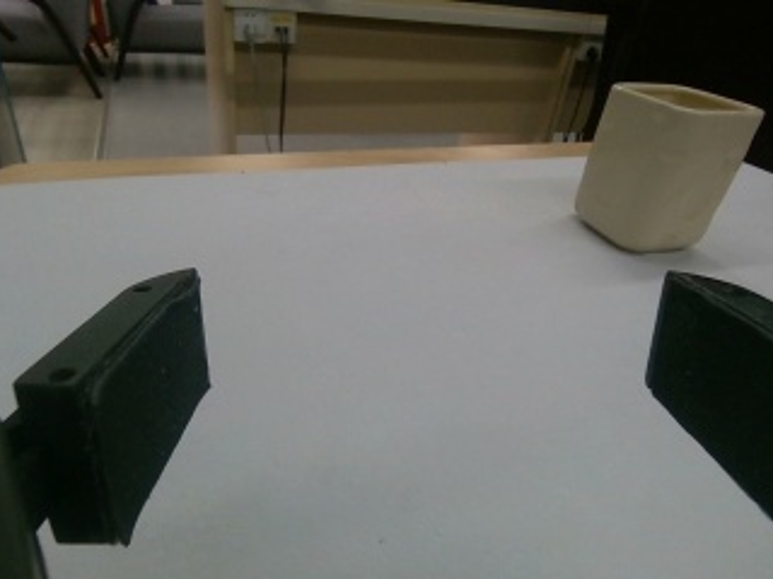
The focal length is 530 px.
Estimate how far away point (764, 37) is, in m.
1.06
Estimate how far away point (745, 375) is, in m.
0.08
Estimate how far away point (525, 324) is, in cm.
30.8
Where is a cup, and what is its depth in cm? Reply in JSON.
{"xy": [675, 133], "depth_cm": 34.6}
